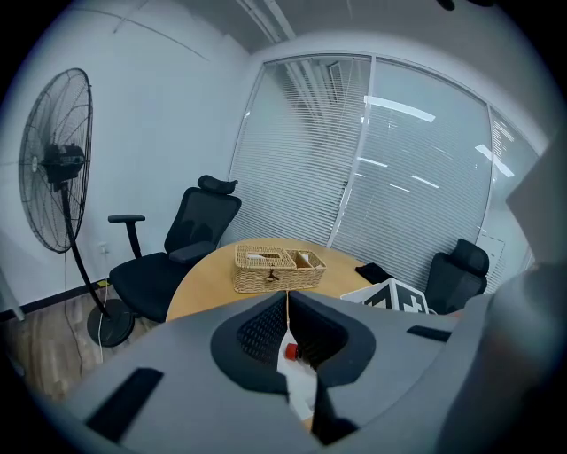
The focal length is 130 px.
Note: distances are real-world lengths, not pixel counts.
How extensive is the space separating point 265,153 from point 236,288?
102.5cm

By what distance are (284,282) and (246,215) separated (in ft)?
2.94

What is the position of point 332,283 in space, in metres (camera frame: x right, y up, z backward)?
(0.193, -0.231, -0.496)

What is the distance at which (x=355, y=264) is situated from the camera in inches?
28.13

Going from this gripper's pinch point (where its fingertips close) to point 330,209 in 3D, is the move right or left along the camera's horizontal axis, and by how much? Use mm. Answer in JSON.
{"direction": "right", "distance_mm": 301}

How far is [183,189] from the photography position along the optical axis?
96.0 centimetres

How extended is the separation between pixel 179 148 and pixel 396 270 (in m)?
1.82

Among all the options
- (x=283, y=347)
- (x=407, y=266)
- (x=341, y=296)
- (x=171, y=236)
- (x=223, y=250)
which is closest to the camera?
(x=283, y=347)

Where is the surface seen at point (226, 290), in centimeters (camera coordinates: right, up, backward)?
(-16.3, -18.1, -33.7)

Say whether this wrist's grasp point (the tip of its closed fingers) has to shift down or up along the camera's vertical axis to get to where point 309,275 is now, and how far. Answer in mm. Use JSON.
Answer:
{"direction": "down", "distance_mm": 107}

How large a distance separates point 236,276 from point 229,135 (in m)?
1.27

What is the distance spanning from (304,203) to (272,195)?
0.27 m

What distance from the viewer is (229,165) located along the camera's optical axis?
46.29 inches

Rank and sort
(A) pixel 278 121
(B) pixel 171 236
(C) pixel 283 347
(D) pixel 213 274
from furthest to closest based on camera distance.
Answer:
(A) pixel 278 121, (B) pixel 171 236, (D) pixel 213 274, (C) pixel 283 347

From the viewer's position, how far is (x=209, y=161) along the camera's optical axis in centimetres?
103.3

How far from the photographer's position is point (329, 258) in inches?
28.25

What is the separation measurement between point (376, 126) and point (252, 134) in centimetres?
99.7

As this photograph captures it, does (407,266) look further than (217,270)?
Yes

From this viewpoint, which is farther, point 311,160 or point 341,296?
point 311,160

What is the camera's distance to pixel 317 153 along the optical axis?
849mm

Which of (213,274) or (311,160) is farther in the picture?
(311,160)

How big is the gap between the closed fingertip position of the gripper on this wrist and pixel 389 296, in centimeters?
11.8

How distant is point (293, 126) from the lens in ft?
2.92

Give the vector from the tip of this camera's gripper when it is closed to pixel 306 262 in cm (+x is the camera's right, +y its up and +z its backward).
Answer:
(6.7, -7.2, -34.2)

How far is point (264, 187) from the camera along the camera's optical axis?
3.473 feet

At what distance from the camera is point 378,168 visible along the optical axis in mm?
698

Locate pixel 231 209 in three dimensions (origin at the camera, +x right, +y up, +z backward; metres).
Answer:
(-0.367, 0.113, -0.888)
